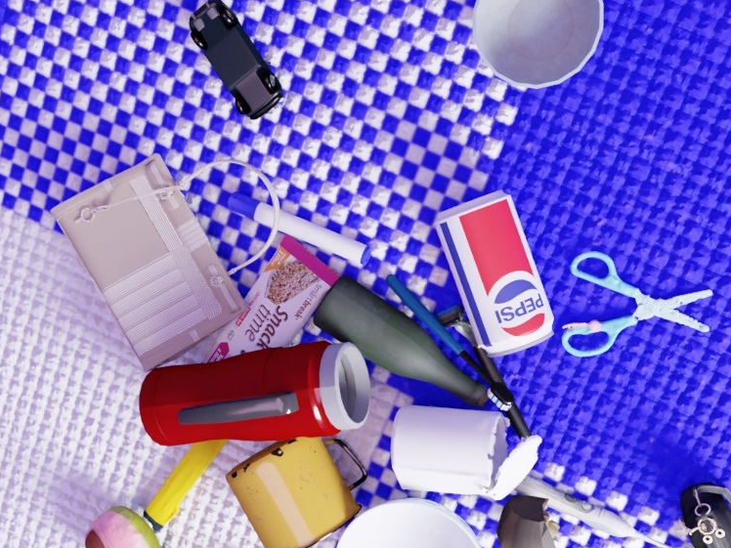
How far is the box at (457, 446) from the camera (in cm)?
80.7
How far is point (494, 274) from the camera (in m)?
0.744
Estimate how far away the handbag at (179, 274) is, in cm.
84.1
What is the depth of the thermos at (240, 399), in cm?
80.5
